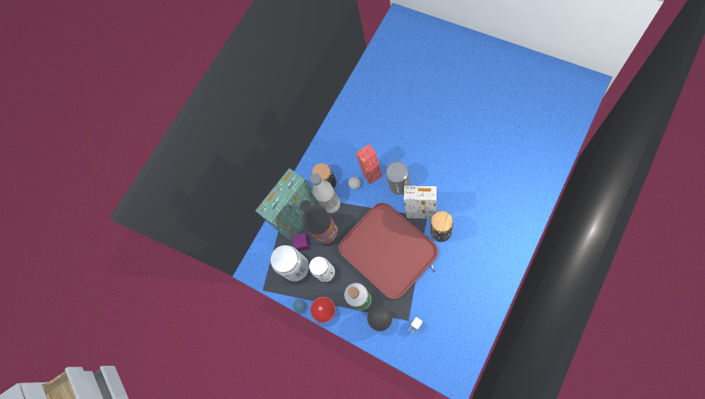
The spot at (367, 305) from the box @ (420, 201), distance in feet? Format: JSON
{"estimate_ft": 1.1}
From the camera, how far is the box @ (420, 201) in feet? Format: JSON
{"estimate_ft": 4.6}
Tell me the distance from the viewpoint to the bottle @ (319, 224). Report lengths in feet. Format: JSON
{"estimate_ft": 4.5}
Determine the additional camera distance of the spot at (160, 257) over the jar @ (441, 226). Report lengths in feet. Format: JSON
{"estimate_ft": 3.0}
